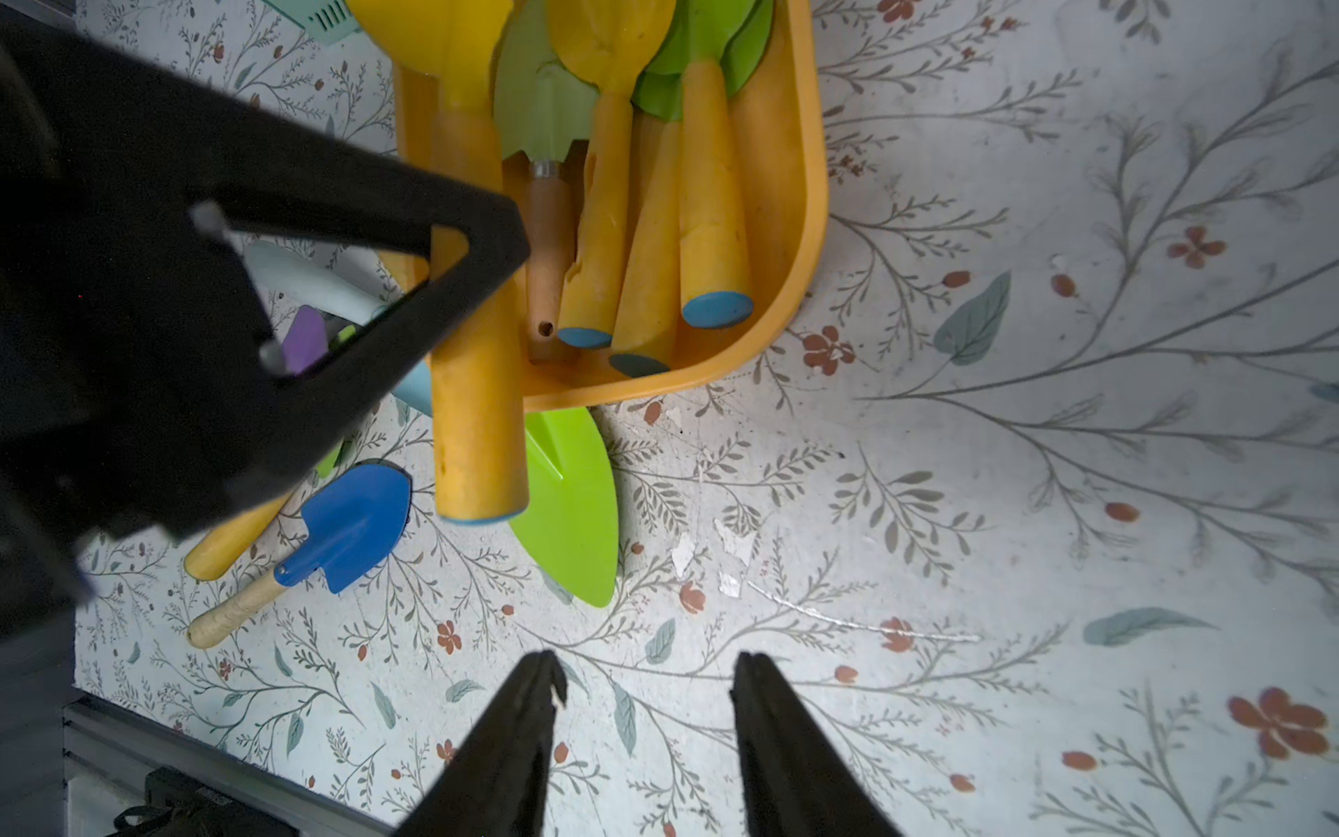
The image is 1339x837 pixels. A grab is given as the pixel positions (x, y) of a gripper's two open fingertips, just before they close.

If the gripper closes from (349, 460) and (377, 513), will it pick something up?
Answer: No

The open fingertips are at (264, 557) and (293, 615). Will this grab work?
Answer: Yes

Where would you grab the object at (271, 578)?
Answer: [[287, 545], [311, 598]]

